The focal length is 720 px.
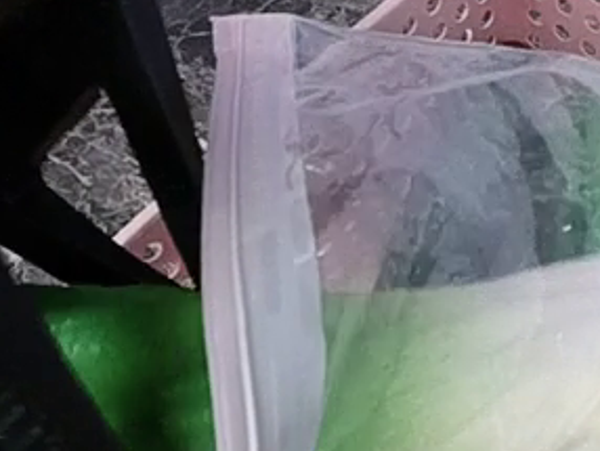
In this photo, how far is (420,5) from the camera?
27.4cm

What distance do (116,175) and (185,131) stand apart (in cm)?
24.6

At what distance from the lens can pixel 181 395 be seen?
0.109m

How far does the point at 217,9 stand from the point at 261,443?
13.91 inches

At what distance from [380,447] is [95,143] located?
30.8 centimetres

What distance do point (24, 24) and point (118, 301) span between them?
0.055 meters

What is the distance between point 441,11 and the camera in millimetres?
285

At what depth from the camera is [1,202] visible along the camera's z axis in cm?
14.4

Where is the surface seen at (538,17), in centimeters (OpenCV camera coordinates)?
(10.8, -9.4, 30.5)

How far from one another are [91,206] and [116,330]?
0.874 ft

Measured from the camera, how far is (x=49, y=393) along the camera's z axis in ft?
0.259

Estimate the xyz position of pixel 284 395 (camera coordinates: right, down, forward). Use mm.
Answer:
(-2, 25, 105)

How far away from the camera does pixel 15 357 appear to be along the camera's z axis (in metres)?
0.075

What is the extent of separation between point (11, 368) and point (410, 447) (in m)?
0.070

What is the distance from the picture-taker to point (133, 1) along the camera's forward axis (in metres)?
0.131

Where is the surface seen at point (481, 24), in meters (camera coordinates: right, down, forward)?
(0.081, -0.090, 0.306)

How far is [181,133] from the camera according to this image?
134 mm

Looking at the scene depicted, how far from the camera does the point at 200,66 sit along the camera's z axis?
393 mm
